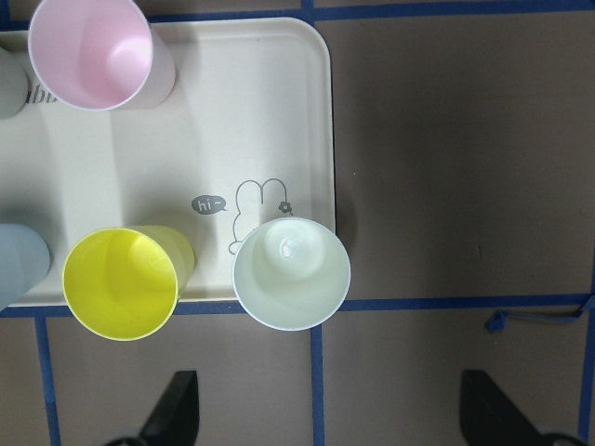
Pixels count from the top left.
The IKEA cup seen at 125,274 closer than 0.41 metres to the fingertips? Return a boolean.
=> True
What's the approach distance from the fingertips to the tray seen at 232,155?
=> 20.0 centimetres.
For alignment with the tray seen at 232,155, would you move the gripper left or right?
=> Should be left.
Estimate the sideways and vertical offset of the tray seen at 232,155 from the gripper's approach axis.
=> It's 6.8 centimetres to the left and 9.1 centimetres up.
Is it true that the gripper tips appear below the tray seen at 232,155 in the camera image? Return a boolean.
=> True.
